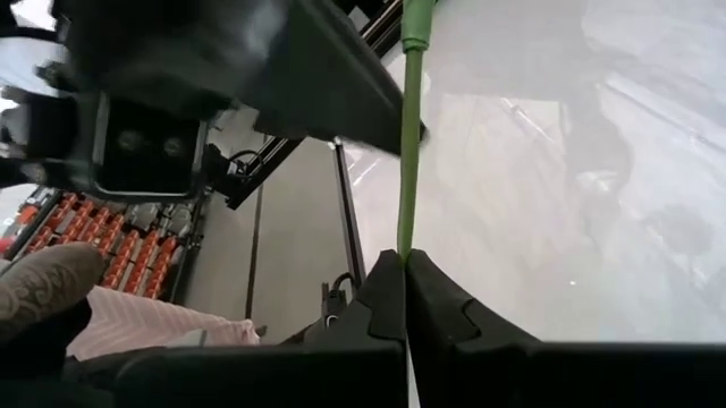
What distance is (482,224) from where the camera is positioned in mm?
270

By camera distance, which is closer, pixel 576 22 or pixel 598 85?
pixel 598 85

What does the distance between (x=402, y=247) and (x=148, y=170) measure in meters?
0.10

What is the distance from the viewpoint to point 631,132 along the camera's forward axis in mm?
222

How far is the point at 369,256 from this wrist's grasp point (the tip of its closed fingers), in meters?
0.24

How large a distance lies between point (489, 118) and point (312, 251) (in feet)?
5.77

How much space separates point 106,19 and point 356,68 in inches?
2.55

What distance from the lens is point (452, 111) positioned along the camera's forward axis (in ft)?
1.19

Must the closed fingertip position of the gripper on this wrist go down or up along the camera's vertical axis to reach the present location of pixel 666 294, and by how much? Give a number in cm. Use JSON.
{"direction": "down", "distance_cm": 2.3}

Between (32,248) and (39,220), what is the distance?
262 millimetres

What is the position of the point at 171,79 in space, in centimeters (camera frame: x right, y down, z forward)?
(-5.4, -3.5, 10.1)

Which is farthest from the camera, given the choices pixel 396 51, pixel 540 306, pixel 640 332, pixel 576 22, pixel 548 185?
pixel 396 51

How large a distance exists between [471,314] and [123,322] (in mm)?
1868

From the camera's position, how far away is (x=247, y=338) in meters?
1.93

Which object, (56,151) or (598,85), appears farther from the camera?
(598,85)

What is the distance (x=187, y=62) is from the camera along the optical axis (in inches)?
3.83

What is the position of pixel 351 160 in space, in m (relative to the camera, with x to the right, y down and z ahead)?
(-0.021, -0.059, 0.469)

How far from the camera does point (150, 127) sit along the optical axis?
138 millimetres

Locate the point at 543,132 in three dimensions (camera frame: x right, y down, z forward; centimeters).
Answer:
(13.0, -5.5, 27.0)

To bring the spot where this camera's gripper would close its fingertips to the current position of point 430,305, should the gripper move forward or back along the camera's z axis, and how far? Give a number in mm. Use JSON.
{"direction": "back", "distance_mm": 36}

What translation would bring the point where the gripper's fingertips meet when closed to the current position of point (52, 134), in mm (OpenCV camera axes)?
(-125, -45, 23)

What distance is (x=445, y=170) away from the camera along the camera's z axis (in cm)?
32.9

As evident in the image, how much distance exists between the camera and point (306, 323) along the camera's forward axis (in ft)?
5.63

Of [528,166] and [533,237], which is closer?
[533,237]

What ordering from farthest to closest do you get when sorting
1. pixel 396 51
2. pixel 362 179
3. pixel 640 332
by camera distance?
pixel 396 51
pixel 362 179
pixel 640 332

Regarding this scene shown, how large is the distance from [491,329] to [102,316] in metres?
1.86

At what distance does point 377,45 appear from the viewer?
21.85 inches
